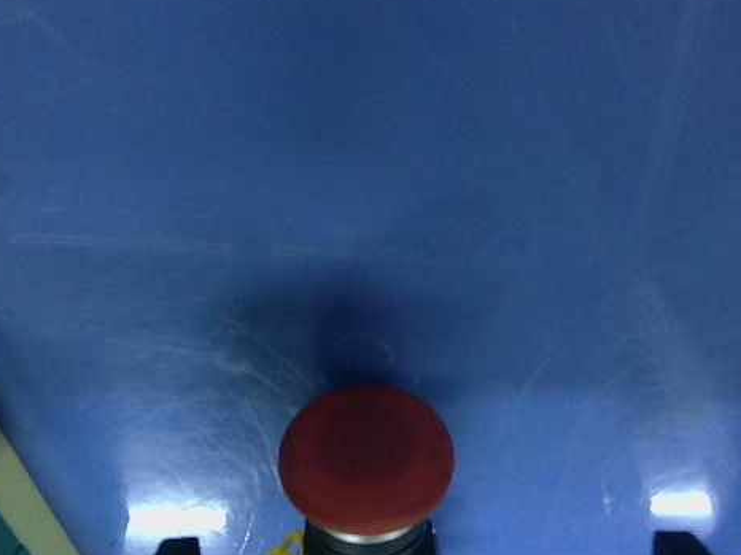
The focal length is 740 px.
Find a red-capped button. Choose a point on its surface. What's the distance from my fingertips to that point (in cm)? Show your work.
Where the fingertips would meet: pixel (421, 548), depth: about 16.0 cm
Red-capped button: pixel (368, 455), depth: about 15.7 cm
Ahead = object depth - fingertip depth = 15.7 - 16.0 = -0.3 cm
Right of the fingertips: about -1.2 cm
Down from the fingertips: about -2.1 cm
Distance = sqrt(ahead^2 + right^2 + down^2) = sqrt((-0.3)^2 + (-1.2)^2 + (-2.1)^2) = 2.4 cm
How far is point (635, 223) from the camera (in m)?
0.153
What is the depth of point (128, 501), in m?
0.204
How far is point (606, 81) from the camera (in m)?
0.136
